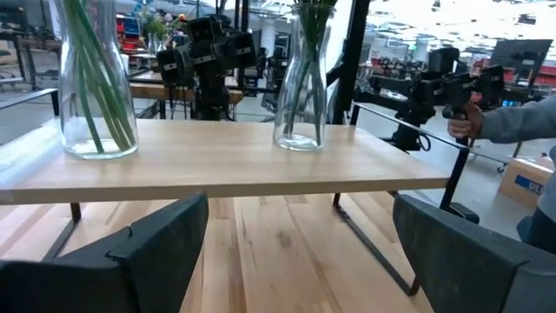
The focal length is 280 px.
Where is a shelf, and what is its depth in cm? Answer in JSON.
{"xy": [217, 163], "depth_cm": 24.7}
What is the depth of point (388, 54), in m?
3.19
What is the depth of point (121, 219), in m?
0.39
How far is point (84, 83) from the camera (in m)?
0.23
